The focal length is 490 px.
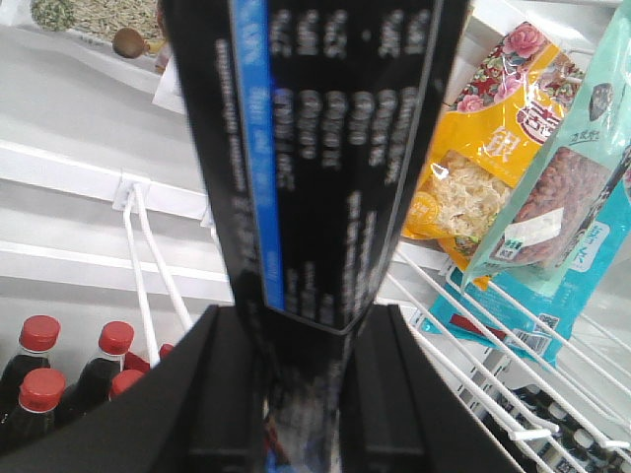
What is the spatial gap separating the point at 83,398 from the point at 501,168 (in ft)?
1.709

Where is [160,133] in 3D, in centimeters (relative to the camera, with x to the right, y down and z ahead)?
(-14.0, -8.0, 47.3)

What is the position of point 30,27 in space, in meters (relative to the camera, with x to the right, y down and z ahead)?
(-0.189, -0.130, 0.337)

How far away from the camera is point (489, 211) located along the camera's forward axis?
60.1 centimetres

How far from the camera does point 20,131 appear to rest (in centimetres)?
42.5

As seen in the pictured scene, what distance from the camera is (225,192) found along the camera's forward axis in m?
0.067

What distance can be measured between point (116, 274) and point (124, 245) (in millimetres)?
33

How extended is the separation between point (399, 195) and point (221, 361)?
51mm

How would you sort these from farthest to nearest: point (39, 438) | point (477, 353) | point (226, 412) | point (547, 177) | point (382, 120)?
point (477, 353)
point (39, 438)
point (547, 177)
point (226, 412)
point (382, 120)

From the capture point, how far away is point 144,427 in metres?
0.069

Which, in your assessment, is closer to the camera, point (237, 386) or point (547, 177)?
point (237, 386)

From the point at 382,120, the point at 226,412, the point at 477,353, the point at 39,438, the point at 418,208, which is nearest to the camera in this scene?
the point at 382,120

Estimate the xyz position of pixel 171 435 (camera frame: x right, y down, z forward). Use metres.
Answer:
(-0.019, 0.031, 0.069)

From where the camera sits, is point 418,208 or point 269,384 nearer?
point 269,384

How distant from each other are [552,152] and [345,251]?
23.2cm

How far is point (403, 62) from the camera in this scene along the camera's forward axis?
54mm

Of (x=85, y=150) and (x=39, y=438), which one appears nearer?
(x=39, y=438)

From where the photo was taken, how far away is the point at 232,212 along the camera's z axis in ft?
0.224

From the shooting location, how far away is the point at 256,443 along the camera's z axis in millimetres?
78

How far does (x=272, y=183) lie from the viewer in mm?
61

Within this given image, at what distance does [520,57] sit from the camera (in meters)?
0.561

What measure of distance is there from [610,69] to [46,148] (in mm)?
432

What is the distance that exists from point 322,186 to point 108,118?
1.433 ft
